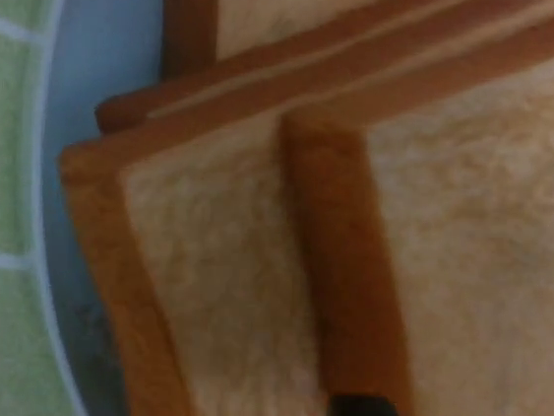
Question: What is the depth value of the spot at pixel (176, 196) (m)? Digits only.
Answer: 0.119

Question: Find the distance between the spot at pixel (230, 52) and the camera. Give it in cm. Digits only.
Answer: 15.8

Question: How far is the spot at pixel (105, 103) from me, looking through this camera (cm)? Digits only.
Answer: 14.7

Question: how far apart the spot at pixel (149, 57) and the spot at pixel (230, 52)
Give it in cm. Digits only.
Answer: 1.6

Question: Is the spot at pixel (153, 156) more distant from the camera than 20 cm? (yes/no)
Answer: No.

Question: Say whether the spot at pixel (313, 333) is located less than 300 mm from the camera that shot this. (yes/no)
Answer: Yes.

